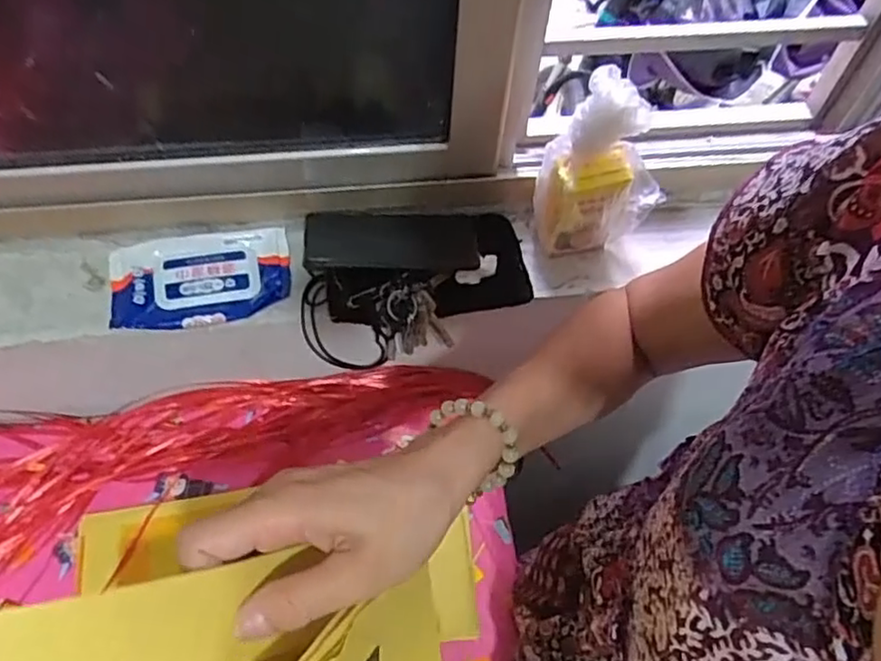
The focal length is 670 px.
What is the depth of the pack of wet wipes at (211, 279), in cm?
64.9
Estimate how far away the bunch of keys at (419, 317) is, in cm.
64.4
